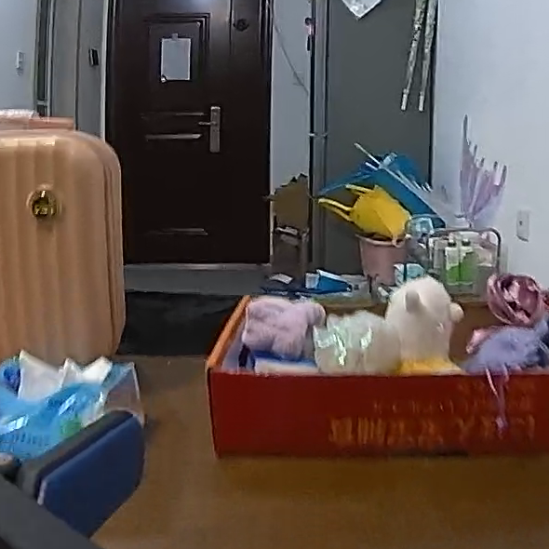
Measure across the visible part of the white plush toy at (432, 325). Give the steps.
Real size ≈ 5.3 cm
Opposite edges: (389, 325), (456, 325)
Size in pixels = 456 − 389 = 67 px
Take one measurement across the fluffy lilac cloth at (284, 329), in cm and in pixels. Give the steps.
Real size ≈ 5.8 cm
Opposite edges: (240, 327), (314, 331)
Size in pixels = √((314 − 240)² + (331 − 327)²) = 74 px
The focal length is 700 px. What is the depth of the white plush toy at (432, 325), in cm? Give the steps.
Distance from the camera = focal length × real size / size in pixels = 700 × 5.3 / 67 = 55.4 cm
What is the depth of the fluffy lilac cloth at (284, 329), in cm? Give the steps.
Distance from the camera = focal length × real size / size in pixels = 700 × 5.8 / 74 = 54.9 cm
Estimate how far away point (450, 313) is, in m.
0.55
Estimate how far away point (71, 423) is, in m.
0.45
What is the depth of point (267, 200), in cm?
477.6
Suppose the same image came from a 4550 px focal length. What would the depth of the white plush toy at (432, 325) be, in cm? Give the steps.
Distance from the camera = focal length × real size / size in pixels = 4550 × 5.3 / 67 = 359.9 cm
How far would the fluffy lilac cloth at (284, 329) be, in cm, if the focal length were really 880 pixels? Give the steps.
Distance from the camera = focal length × real size / size in pixels = 880 × 5.8 / 74 = 69.0 cm
